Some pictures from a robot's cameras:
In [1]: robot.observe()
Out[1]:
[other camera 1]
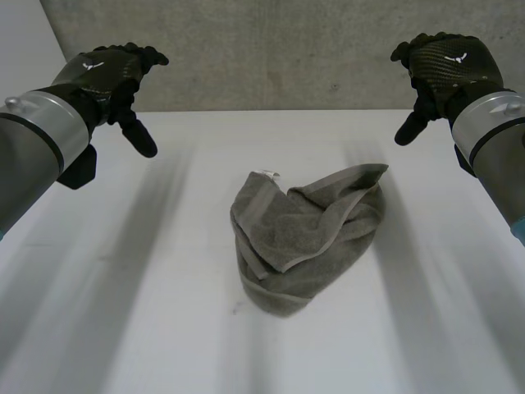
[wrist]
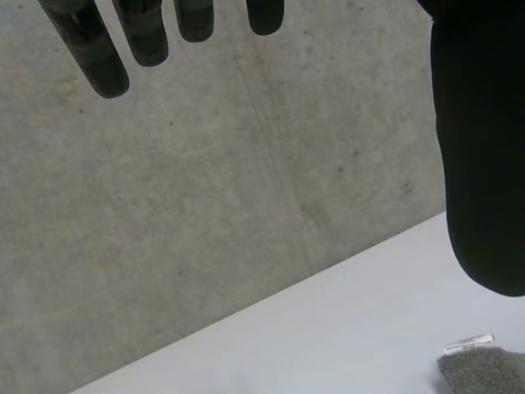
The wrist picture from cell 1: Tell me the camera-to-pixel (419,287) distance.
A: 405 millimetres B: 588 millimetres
B
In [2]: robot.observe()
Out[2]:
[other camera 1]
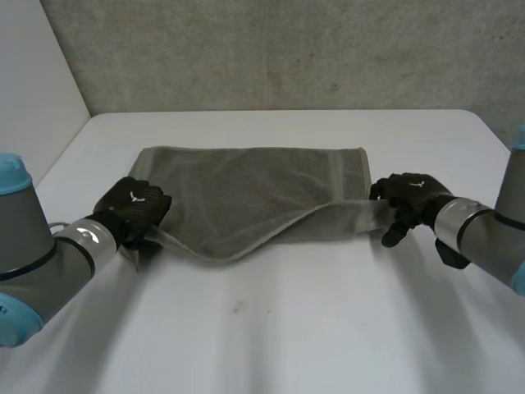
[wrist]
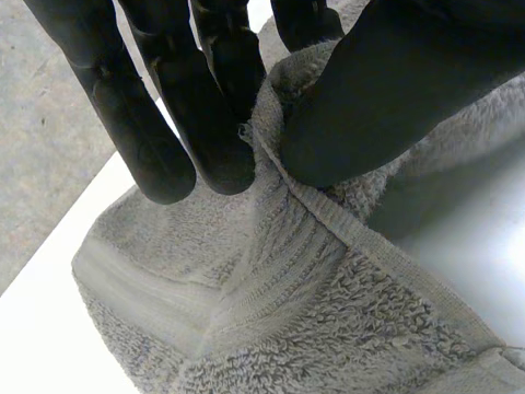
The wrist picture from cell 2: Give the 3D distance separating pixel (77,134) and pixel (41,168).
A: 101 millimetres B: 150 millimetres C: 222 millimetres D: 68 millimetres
D
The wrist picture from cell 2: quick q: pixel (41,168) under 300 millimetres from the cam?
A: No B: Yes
A
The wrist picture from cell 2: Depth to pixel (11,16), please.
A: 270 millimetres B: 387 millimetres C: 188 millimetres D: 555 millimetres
D
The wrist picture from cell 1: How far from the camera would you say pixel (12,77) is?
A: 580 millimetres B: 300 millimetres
A
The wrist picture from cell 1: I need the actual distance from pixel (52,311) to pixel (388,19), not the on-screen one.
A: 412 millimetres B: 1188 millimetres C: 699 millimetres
C
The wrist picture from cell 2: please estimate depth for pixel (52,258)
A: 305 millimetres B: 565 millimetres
B
